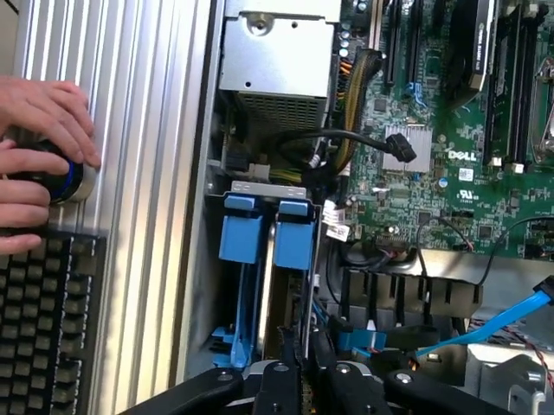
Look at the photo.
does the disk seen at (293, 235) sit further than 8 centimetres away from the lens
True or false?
true
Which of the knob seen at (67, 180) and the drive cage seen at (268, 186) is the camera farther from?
The knob is more distant.
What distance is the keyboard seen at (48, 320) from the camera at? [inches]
Maybe 13.1 inches.
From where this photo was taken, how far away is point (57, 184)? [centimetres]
Roughly 34.3 centimetres from the viewpoint.
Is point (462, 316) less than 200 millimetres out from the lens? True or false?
false
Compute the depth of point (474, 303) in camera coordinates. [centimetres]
It's about 25.1 centimetres away.
